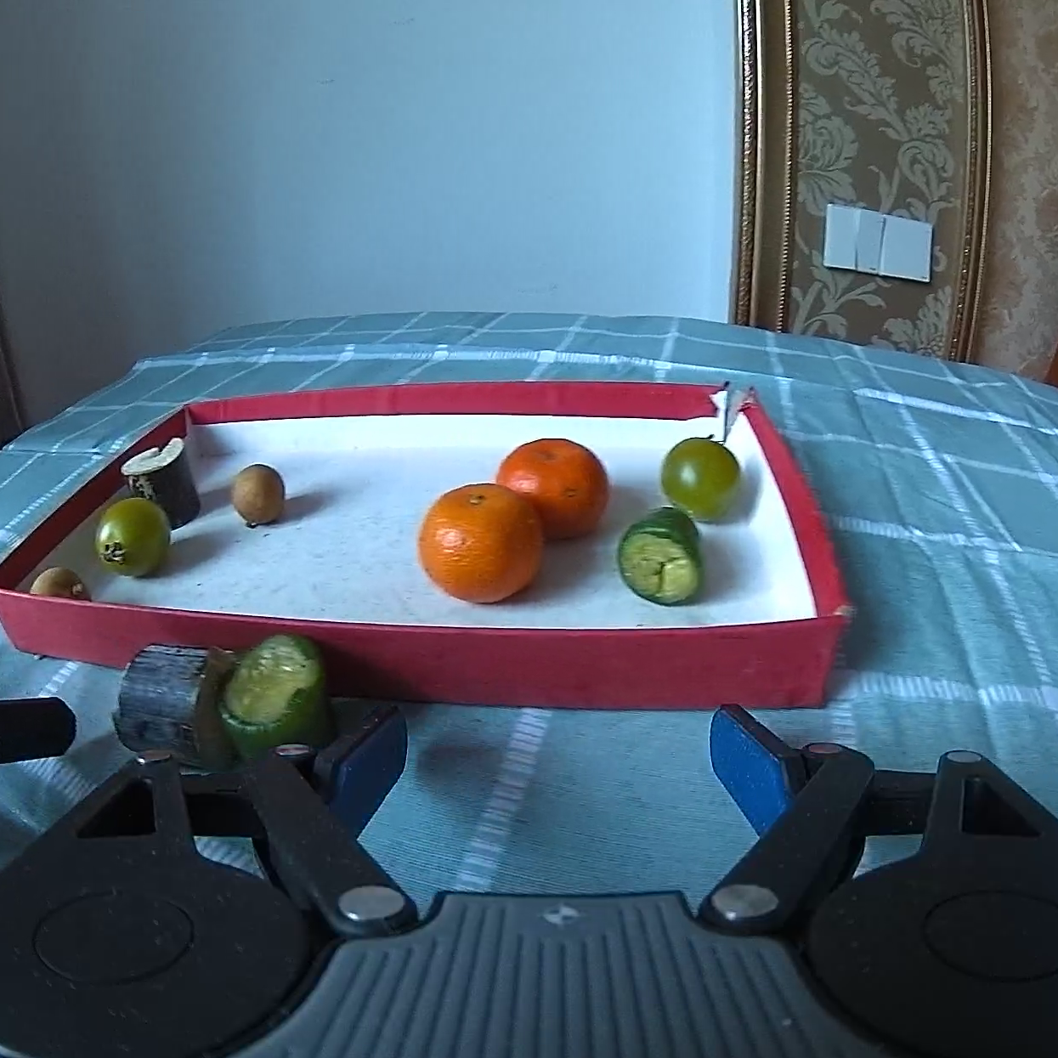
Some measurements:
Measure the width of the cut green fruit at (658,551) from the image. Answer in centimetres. 2.8
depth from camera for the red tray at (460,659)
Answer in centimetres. 16.9
